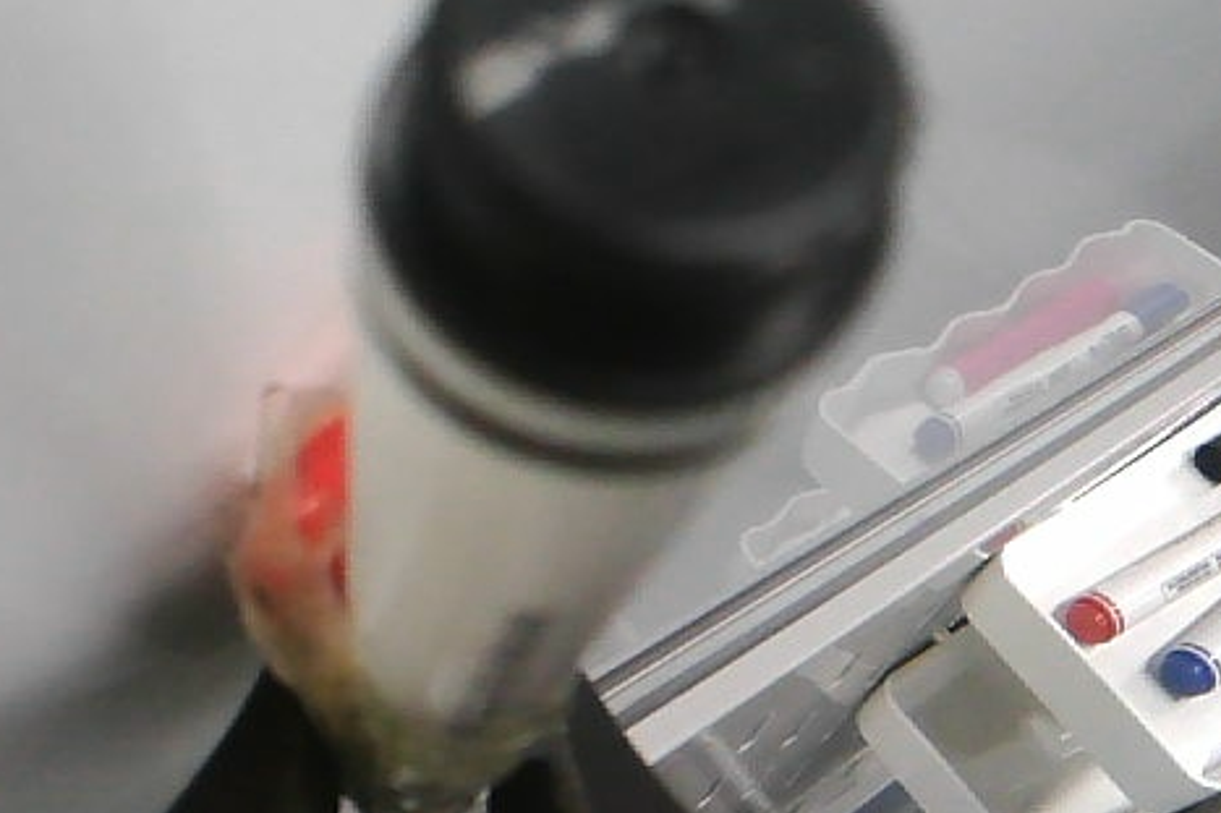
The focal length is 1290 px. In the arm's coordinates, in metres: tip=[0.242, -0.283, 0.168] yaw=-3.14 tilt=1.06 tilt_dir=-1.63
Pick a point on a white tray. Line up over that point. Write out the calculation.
White tray: pixel (1026, 806)
Spot straight below the gripper: (420, 730)
Gap right in the image ≈ 0.263 m
Gap up in the image ≈ 0.130 m, after correcting for the viewing angle (in raw pixels, the point is below the landing spot)
Image right, in the arm's axes = (cos(yaw), sin(yaw)) = (cos(-3.14), sin(-3.14)) = (-1.000, -0.002)
Image up, in the arm's axes = (-sin(yaw), cos(yaw)) = (0.002, -1.000)
Move = gap right × image right + gap up × image up = 0.263 × (-1.000, -0.002) + 0.130 × (0.002, -1.000) = (-0.263, -0.131) m
Target = tip + move = (0.242, -0.283) + (-0.263, -0.131) = (-0.021, -0.414) m
Length of the move = √((-0.263)² + (-0.131)²) = 0.294 m
Lined up to begin with (within 0.02 m)? 0.294 ≥ 0.02, so no
